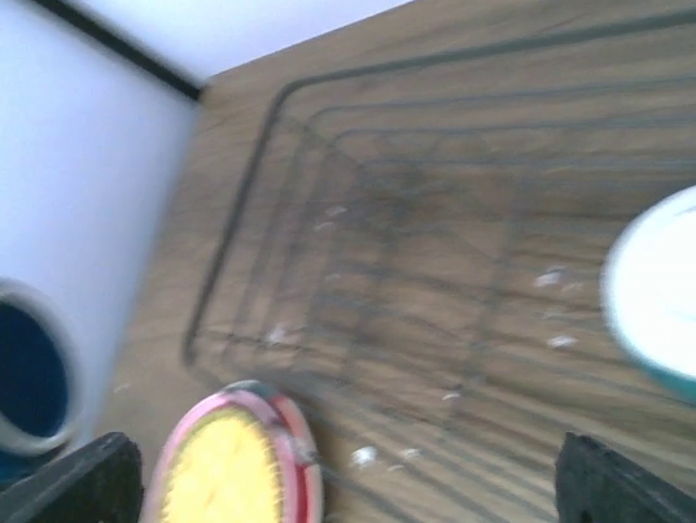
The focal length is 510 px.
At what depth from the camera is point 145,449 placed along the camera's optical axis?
602 mm

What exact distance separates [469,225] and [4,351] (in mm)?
317

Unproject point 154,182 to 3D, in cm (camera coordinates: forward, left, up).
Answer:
(83.5, 31.9, 13.0)

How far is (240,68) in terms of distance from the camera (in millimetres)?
760

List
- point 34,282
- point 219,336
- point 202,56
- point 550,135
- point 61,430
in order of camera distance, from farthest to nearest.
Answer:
point 202,56 > point 34,282 > point 219,336 > point 550,135 > point 61,430

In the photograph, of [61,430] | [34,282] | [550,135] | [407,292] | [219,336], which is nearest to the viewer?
[61,430]

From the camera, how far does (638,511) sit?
6.7 centimetres

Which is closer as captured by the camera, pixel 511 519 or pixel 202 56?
pixel 511 519

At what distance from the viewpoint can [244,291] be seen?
57.1 cm

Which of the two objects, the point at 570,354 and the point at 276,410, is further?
the point at 276,410

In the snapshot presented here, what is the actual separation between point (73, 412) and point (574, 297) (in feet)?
0.959

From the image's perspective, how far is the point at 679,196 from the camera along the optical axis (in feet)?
0.780

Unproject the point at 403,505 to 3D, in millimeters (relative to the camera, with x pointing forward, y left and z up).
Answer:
(358, -40, -176)

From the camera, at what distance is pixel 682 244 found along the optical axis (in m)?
0.221

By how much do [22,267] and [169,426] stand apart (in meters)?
0.336

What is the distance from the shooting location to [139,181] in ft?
2.682

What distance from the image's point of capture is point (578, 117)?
369 millimetres

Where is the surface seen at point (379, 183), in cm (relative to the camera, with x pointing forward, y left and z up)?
(48.3, -2.9, 7.3)

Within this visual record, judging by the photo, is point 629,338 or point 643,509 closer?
point 643,509

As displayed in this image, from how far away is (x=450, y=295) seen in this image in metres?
0.391

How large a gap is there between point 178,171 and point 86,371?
35.6 centimetres

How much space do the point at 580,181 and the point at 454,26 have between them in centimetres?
22.1

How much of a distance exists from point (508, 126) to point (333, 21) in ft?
1.009
